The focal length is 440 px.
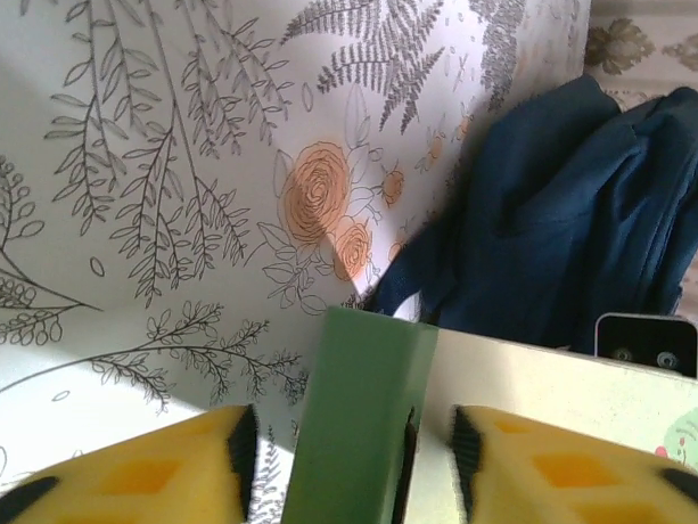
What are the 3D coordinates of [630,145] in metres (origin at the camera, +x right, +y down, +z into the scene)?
(0.142, -0.059, 0.222)

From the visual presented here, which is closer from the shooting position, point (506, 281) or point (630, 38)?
point (506, 281)

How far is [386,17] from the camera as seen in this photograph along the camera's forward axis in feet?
0.560

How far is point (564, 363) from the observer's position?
107 millimetres

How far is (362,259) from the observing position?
0.695ft

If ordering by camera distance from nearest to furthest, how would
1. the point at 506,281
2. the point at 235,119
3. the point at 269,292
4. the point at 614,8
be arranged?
the point at 235,119 → the point at 269,292 → the point at 506,281 → the point at 614,8

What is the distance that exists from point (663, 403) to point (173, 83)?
0.155 metres

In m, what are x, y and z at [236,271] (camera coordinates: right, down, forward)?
(-0.037, 0.003, 0.146)

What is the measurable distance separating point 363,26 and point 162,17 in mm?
82

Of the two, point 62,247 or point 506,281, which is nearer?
point 62,247

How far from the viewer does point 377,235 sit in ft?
0.710

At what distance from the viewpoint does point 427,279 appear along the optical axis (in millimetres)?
253

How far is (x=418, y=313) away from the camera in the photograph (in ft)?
0.890

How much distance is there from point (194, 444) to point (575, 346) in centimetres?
25.1

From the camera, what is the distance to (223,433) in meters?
0.077

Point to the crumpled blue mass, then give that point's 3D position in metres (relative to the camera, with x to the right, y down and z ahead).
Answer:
[551,217], at (0.103, -0.023, 0.224)

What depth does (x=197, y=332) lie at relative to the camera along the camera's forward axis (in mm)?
140

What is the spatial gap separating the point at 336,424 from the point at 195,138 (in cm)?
8.2
